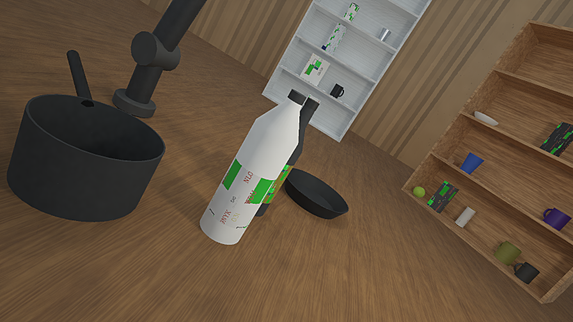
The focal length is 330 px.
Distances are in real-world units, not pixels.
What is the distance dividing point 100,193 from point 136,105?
1.601ft

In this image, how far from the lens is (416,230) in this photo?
143.3 cm

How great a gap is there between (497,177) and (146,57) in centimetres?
198.0

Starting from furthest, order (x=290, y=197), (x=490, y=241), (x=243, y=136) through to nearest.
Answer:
(x=490, y=241) → (x=243, y=136) → (x=290, y=197)

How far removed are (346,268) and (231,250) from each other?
323mm

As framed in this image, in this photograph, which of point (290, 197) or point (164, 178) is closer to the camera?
point (164, 178)

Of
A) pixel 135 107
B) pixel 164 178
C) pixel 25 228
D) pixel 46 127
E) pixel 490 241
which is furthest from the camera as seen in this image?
pixel 490 241

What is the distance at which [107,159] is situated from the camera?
44.9 cm

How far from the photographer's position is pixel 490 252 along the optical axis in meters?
1.796

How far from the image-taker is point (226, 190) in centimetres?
59.1

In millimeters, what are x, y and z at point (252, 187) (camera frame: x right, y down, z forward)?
(-60, 47, 578)

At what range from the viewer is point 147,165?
0.503 meters

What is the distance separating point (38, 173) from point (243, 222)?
322 mm

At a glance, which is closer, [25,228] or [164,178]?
[25,228]

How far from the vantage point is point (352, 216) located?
1.143 meters

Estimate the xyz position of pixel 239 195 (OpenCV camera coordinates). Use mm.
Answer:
(-84, 61, 582)

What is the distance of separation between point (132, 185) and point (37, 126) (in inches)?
5.66

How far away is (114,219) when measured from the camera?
521 mm

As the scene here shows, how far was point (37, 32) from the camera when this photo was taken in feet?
3.550

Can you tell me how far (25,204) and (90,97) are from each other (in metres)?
0.218

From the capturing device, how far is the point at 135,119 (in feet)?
2.013

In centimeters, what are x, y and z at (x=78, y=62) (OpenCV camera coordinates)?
(-40.9, -19.4, 64.1)

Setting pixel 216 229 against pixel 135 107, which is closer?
pixel 216 229
